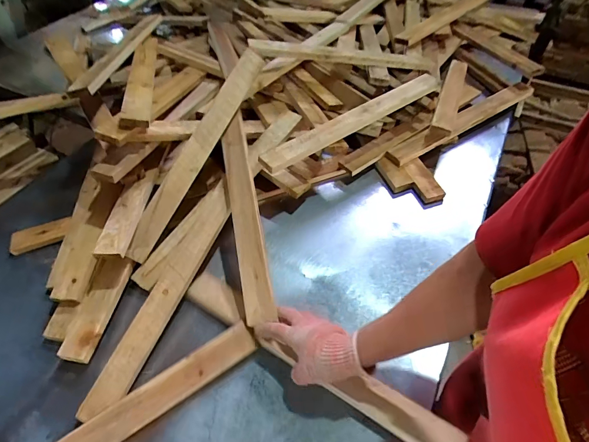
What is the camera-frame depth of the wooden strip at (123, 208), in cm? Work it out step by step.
Edges: (149, 169), (112, 255)
Physical span parallel to the image plane: about 18.1 cm
Span in the image = sqrt((149 - 112)^2 + (255 - 169)^2) = 94 px
Focal length: about 350 px
Distance from the camera = focal length * physical span / span in the image = 350 * 18.1 / 94 = 67.4 cm
